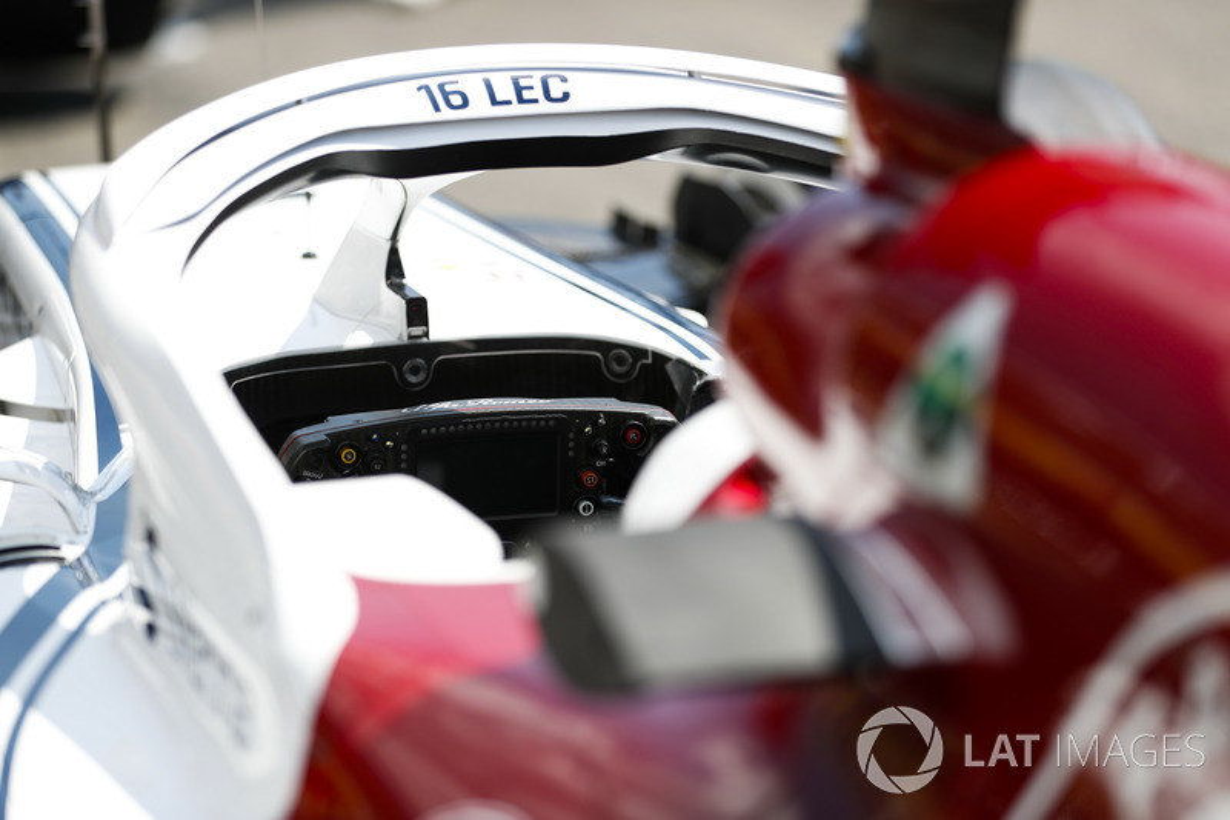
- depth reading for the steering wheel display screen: 157 cm.
